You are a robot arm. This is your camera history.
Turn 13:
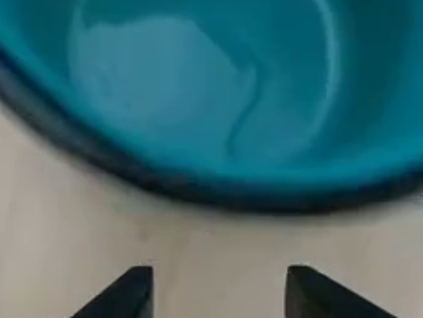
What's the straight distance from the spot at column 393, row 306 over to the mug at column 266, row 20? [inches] approx. 3.7 inches
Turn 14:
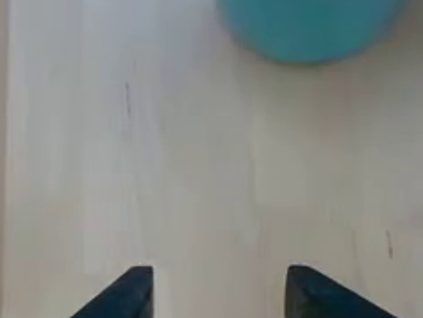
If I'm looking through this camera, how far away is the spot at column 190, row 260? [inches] approx. 11.5 inches
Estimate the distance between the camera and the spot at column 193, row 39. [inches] approx. 12.7 inches
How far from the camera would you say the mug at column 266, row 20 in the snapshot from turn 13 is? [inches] approx. 6.9 inches
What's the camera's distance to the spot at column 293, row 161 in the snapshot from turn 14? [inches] approx. 11.7 inches
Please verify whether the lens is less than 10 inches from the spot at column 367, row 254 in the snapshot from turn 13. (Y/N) Y
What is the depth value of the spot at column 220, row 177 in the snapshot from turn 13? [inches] approx. 3.4 inches
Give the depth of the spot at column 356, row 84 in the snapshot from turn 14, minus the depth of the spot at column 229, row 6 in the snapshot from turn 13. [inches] 5.0 inches
